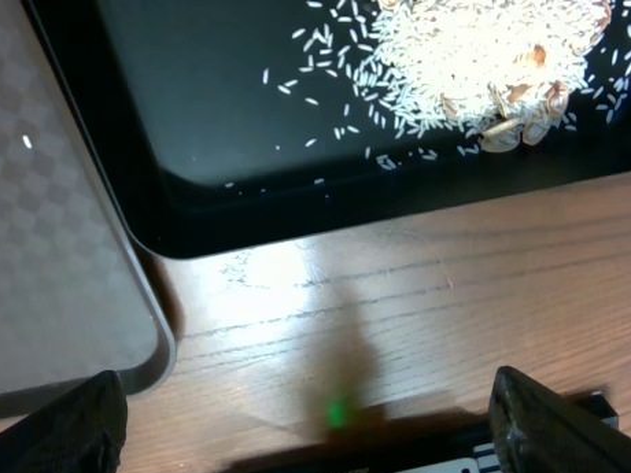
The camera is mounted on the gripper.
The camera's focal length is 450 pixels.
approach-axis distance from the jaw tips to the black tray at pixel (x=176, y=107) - 163 mm
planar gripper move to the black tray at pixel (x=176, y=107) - 64 mm left and 41 mm up
